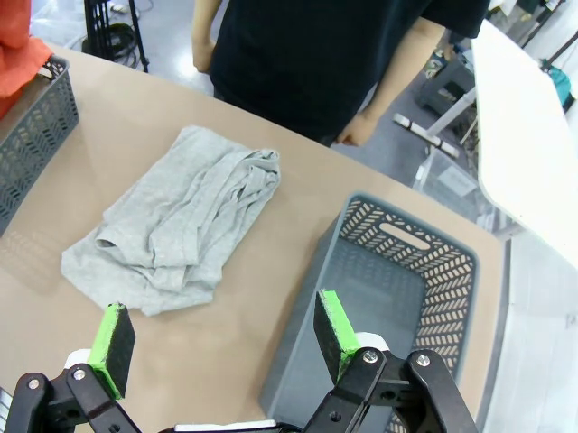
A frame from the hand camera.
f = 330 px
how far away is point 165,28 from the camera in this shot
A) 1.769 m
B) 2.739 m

A) 1.769 m

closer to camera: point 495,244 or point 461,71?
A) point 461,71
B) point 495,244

B) point 495,244

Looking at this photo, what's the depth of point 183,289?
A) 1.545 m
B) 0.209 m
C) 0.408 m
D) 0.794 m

C) 0.408 m

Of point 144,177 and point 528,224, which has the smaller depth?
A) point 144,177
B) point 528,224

A) point 144,177

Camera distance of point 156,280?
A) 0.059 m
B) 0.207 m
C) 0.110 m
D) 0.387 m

D) 0.387 m

